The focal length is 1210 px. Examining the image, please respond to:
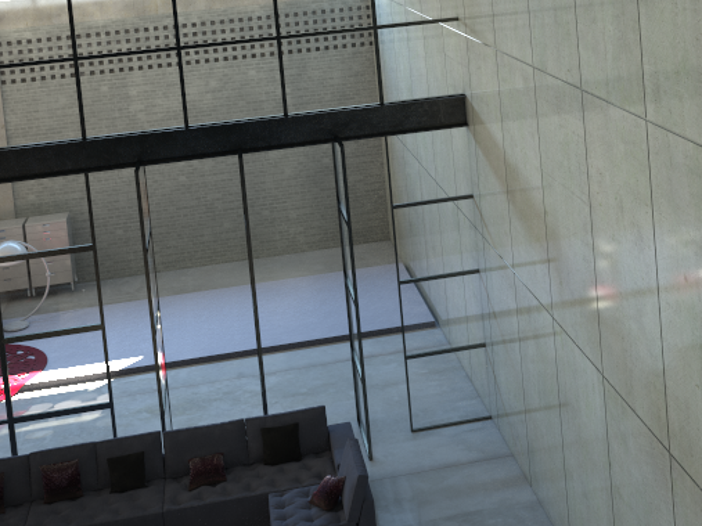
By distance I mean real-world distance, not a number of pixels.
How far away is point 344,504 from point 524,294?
8.46 ft

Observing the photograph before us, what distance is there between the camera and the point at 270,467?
43.8 feet

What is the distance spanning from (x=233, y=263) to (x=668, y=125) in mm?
15157

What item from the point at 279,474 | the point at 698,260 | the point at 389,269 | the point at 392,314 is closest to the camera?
the point at 698,260

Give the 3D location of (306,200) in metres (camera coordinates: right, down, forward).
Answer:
(-0.79, -1.11, 22.00)

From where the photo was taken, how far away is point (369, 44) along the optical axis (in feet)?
44.2

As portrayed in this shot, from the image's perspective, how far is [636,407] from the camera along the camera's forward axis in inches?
358

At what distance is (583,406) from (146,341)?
366 inches

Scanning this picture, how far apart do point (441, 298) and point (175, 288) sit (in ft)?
25.3

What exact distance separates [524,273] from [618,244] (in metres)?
3.20

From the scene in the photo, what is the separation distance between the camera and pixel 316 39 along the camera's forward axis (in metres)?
13.4

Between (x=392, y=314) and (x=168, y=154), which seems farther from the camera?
(x=392, y=314)

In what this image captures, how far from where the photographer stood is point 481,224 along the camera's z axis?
13.9 m

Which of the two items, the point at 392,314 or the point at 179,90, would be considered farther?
the point at 392,314

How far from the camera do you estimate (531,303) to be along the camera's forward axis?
12.0 m

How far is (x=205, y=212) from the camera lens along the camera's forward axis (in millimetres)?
21851

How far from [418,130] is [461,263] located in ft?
5.48

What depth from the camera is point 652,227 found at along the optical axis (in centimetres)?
808

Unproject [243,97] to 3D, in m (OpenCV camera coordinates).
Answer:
(-1.20, -1.80, 13.48)

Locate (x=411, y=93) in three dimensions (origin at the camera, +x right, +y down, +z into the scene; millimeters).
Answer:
(673, -1879, 13691)

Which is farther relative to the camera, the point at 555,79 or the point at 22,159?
the point at 22,159

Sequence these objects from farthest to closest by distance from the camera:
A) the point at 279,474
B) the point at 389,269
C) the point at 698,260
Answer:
1. the point at 389,269
2. the point at 279,474
3. the point at 698,260

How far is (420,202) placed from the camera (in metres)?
14.0
